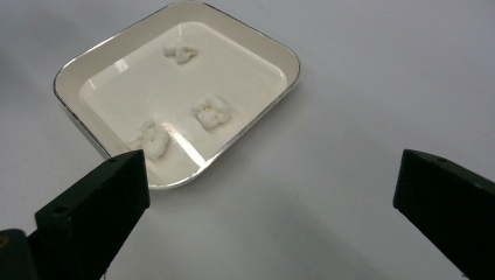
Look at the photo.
Is the lumpy white marshmallow at (210, 109)'s width under 0.84 cm? Return a boolean.
False

